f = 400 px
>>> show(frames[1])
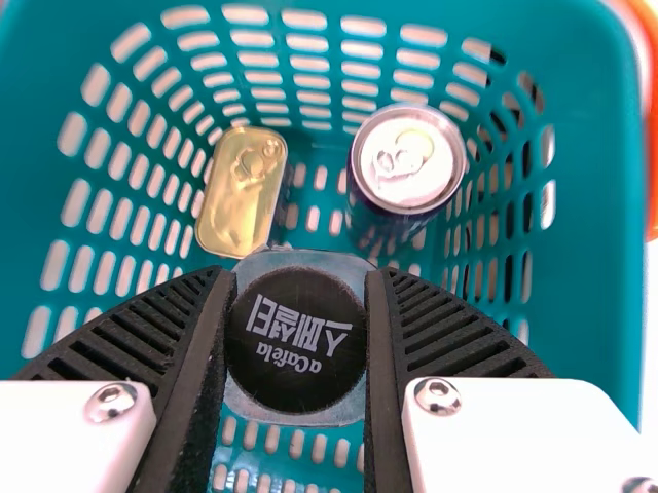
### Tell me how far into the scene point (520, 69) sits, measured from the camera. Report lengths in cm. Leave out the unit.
20.5

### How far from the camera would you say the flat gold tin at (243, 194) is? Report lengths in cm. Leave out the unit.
30.1

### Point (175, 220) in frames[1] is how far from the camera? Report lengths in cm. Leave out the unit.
30.0

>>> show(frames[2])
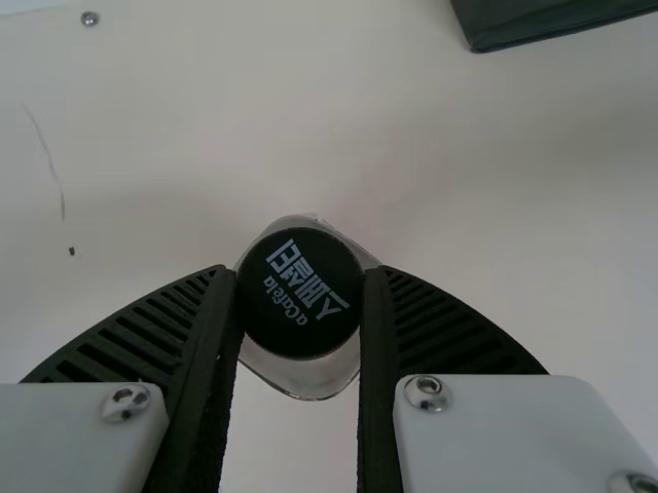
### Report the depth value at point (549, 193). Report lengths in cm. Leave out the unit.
32.2

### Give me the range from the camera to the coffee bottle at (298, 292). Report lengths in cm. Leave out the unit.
12.0

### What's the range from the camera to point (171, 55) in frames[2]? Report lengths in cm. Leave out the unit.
33.8

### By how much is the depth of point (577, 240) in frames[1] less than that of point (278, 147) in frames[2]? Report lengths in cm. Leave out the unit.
16.7

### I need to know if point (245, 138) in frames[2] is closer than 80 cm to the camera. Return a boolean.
true

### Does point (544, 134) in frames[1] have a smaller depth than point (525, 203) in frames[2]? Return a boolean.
true

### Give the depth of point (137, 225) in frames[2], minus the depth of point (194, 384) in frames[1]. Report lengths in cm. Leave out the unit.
22.4

